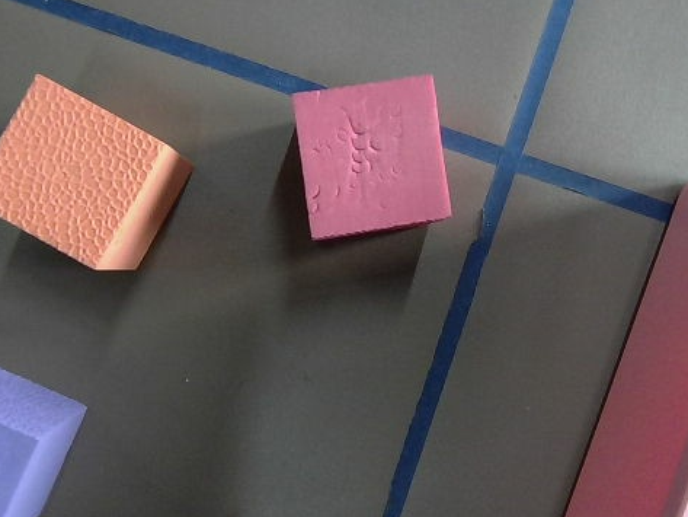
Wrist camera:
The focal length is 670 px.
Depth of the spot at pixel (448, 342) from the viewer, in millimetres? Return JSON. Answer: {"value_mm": 340}
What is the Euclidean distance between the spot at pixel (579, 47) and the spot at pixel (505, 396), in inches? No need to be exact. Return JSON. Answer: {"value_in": 7}
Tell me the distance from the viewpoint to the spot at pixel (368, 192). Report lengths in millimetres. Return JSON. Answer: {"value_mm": 282}
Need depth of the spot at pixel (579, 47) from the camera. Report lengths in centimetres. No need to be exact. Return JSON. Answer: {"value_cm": 34}
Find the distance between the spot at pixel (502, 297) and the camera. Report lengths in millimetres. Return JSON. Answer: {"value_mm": 341}
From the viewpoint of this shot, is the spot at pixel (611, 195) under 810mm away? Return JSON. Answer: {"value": true}
